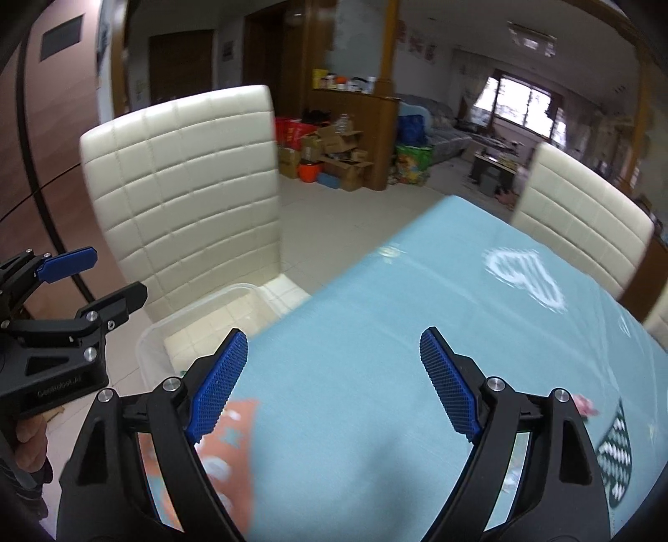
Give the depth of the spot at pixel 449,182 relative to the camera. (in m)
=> Around 2.67 metres.
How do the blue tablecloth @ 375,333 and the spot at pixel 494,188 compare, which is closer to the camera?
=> Looks like the blue tablecloth @ 375,333.
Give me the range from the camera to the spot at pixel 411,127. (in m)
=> That's 2.23 metres.
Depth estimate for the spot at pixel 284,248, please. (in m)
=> It's roughly 1.55 metres from the lens.
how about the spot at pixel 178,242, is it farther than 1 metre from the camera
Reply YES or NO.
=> NO.
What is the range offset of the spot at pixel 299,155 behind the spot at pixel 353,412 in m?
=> Something like 2.04 metres.
